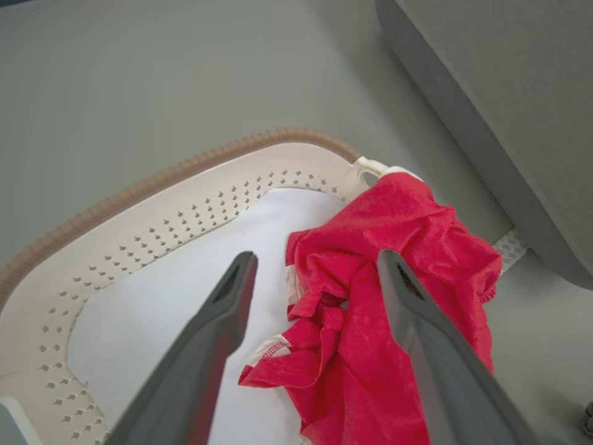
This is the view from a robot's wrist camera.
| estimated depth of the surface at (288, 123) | 44.1 cm |
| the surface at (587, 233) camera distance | 30.9 cm |
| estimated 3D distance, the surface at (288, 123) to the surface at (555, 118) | 31.6 cm |
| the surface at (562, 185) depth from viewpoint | 31.2 cm |
